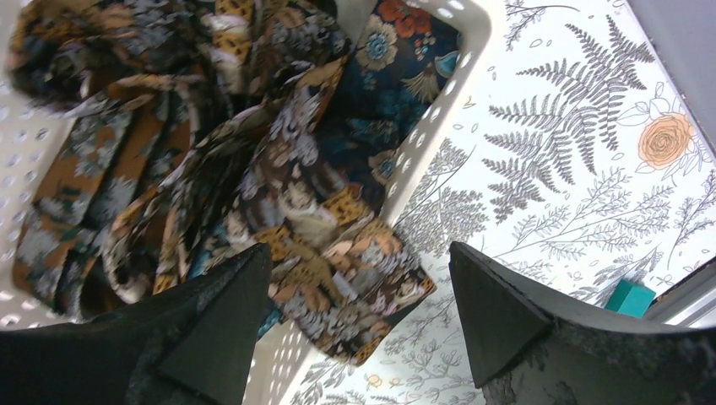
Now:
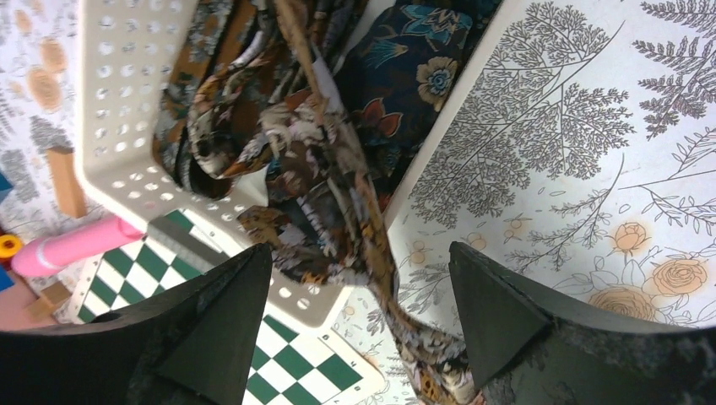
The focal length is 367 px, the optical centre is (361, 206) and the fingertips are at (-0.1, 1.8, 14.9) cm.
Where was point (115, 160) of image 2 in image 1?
out of view
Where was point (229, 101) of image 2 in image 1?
[147, 219]
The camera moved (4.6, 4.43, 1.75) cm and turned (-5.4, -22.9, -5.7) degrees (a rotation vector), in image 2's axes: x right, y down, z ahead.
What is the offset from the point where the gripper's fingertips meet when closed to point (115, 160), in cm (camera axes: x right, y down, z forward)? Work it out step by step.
Match in image 1: out of view, so can't triangulate
Estimated depth ≈ 27.1 cm
Right of the camera ≈ -18.4 cm
Down from the camera ≈ -3.5 cm
From the fingertips = (right, down, depth) - fingertips = (-18.4, -3.5, 27.1) - (-0.1, 1.8, 14.9) = (-18.3, -5.3, 12.2) cm
Would the fingertips close on that exact spot? no
